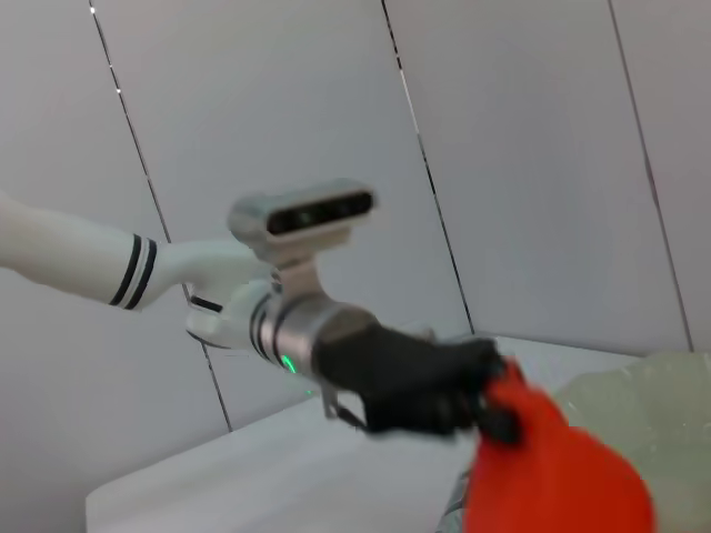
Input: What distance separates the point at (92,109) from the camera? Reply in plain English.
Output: The depth of the point at (92,109) is 88.0cm.
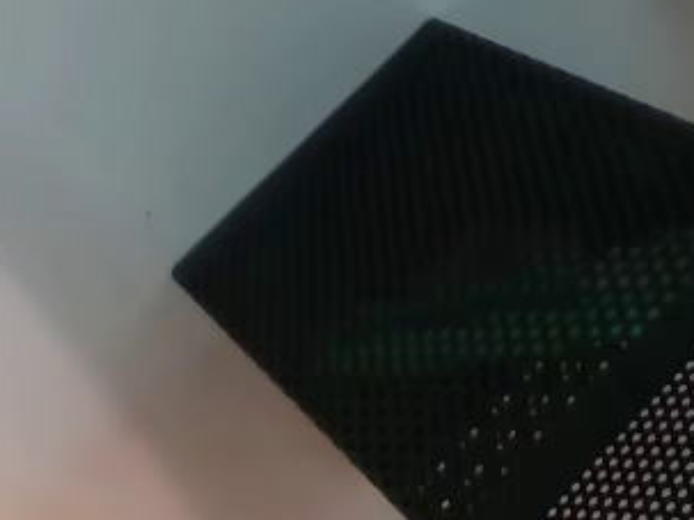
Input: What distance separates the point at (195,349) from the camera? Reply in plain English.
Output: The depth of the point at (195,349) is 26.9cm.
